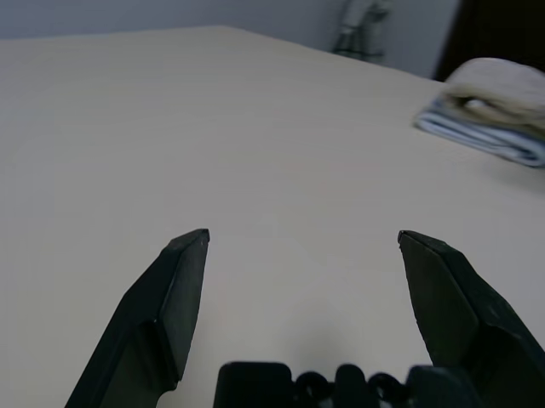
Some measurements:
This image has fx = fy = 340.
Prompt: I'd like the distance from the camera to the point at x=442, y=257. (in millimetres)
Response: 94mm

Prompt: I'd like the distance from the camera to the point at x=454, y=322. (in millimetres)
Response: 82mm

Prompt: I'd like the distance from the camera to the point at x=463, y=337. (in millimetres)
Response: 77mm

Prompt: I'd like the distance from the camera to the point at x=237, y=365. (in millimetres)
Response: 64mm

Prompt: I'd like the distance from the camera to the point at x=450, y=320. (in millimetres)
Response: 84mm

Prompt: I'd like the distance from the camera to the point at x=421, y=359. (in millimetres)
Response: 201mm

